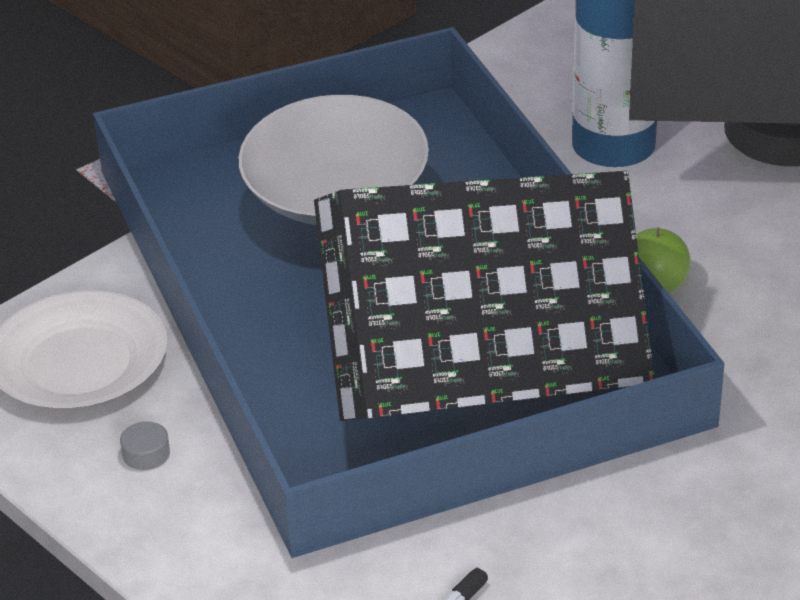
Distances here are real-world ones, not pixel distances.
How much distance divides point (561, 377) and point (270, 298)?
340 mm

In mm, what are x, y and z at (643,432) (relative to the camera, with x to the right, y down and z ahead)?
(211, 115, 1756)

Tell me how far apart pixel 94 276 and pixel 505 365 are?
1.572 feet

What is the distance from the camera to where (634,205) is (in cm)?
204.8

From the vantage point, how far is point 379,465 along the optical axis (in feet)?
5.44

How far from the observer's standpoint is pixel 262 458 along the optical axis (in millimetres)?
1689

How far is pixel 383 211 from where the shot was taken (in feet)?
5.51

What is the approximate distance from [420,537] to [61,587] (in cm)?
96.4

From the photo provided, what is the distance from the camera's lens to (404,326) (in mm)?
1679

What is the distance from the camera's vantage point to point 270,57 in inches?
132.02

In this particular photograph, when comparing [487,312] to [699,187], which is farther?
[699,187]

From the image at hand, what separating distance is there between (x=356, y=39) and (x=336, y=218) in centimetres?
185.0

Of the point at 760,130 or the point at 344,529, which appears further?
the point at 760,130

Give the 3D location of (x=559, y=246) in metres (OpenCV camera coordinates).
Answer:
(0.138, -0.046, 1.751)

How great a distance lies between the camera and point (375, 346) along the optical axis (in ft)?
5.46

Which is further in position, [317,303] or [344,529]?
[317,303]

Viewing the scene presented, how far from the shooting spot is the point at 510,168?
2097 millimetres
